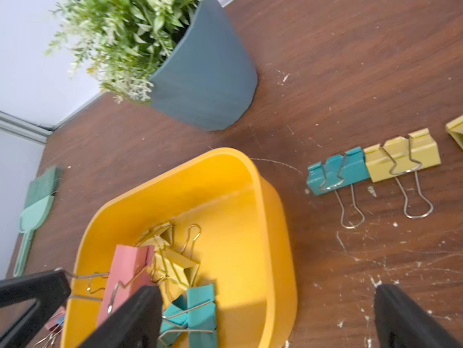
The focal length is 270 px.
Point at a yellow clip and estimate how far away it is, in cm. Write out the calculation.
Pixel: (398, 158)
Edge pixels: (396, 137), (406, 173)
Size in the image = √((406 - 396)² + (173 - 137)²) = 37 px
Actual size ≈ 3.0 cm
Distance from the camera = focal length × actual size / size in the image = 270 × 3.0 / 37 = 21.9 cm
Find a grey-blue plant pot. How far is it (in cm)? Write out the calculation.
Pixel: (205, 78)
Edge pixels: (180, 120), (237, 35)
Size in the image = √((237 - 180)² + (120 - 35)²) = 102 px
Actual size ≈ 10.5 cm
Distance from the camera = focal length × actual size / size in the image = 270 × 10.5 / 102 = 27.8 cm
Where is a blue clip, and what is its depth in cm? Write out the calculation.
Pixel: (343, 169)
Edge pixels: (306, 181), (364, 162)
Size in the image = √((364 - 306)² + (181 - 162)²) = 61 px
Actual size ≈ 5.1 cm
Distance from the camera = focal length × actual size / size in the image = 270 × 5.1 / 61 = 22.6 cm
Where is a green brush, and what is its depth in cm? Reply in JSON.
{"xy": [42, 189], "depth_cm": 57.1}
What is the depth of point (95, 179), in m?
0.477
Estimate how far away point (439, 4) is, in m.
0.258
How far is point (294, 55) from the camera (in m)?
0.332
